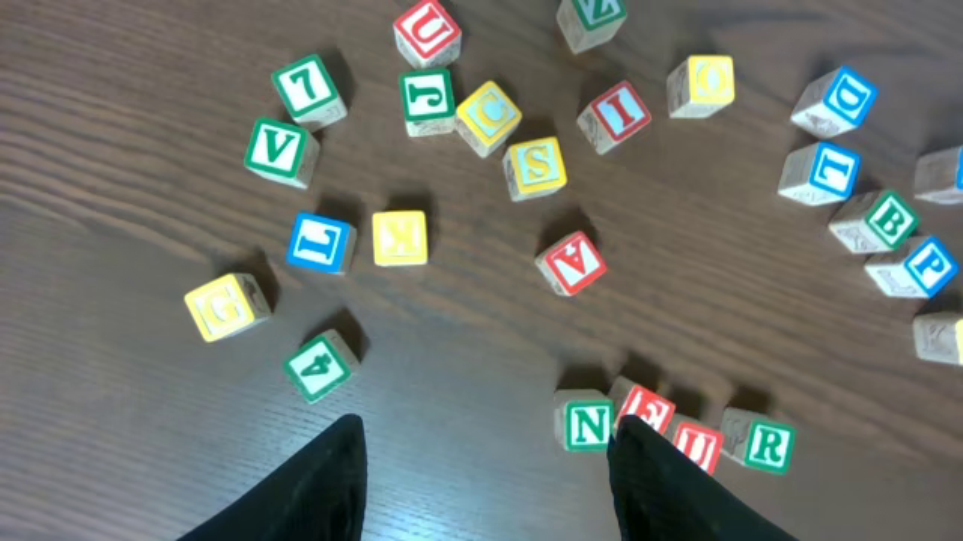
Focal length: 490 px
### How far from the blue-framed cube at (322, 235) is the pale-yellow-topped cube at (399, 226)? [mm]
44

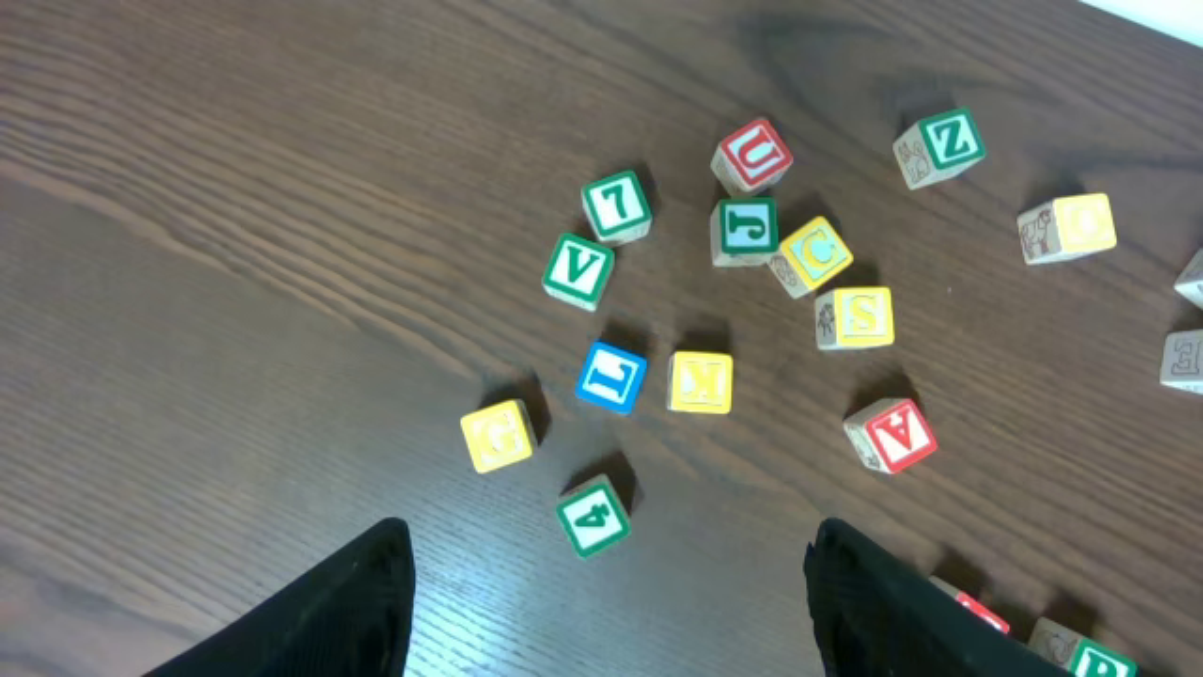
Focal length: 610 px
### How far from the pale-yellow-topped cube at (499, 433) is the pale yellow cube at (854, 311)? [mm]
193

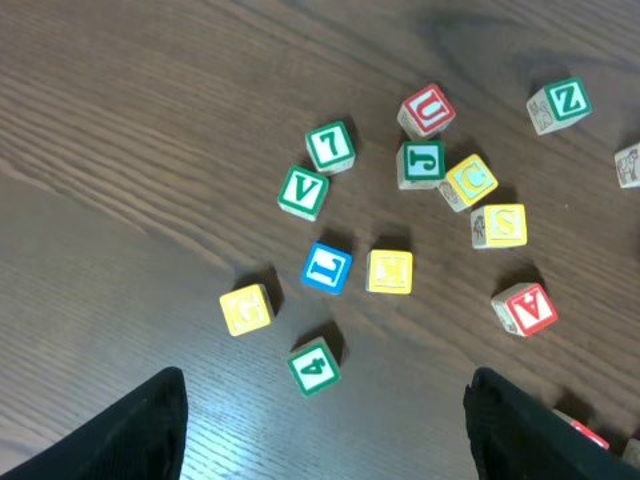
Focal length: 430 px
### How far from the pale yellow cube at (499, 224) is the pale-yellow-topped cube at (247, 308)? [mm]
193

